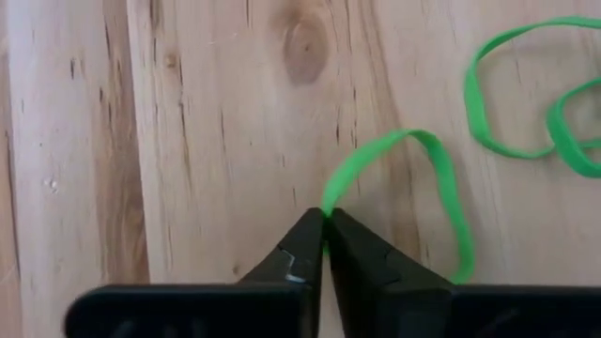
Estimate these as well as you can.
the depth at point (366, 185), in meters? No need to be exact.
0.11 m.
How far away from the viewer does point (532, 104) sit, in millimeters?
110 mm.
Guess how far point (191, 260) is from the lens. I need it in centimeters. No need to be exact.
10 cm.
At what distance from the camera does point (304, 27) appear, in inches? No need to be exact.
4 in.
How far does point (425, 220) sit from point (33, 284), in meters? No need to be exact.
0.13 m.
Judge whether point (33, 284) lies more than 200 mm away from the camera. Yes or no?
No.
